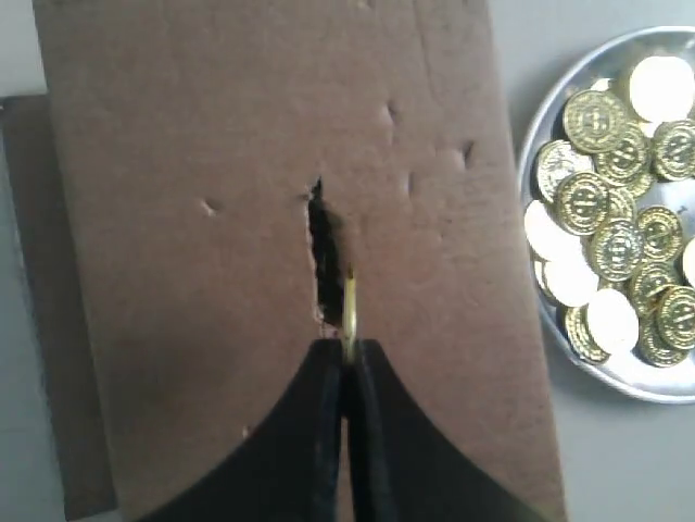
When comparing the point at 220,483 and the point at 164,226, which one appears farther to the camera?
the point at 164,226

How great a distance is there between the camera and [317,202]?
0.156 m

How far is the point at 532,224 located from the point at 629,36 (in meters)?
0.109

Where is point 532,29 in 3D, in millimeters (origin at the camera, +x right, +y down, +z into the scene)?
(99, -109, 284)

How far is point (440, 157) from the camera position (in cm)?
16.4

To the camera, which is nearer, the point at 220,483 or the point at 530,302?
the point at 220,483

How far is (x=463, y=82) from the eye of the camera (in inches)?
6.52

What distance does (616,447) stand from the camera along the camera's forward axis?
29.1 cm

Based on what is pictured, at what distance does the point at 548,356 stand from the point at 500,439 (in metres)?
0.131

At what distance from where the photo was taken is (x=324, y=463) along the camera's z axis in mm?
70

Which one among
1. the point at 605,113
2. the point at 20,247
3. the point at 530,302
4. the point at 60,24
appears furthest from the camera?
the point at 605,113

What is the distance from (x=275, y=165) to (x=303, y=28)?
0.041 m

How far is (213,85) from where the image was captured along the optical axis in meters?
0.151

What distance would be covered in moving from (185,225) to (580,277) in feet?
0.697

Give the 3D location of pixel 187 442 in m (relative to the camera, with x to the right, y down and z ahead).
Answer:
(-0.043, 0.056, 0.148)

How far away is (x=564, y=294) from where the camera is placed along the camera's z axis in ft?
0.903

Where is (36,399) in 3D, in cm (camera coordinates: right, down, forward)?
(-13.7, 7.2, 23.9)

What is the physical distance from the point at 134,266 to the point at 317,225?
0.170ft

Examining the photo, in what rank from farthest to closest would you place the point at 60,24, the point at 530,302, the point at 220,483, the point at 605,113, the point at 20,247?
the point at 605,113 > the point at 20,247 > the point at 530,302 > the point at 60,24 > the point at 220,483

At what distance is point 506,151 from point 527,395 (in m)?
0.076

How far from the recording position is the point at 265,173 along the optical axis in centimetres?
15.4

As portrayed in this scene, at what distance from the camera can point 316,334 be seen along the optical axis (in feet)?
0.512

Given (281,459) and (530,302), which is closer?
(281,459)
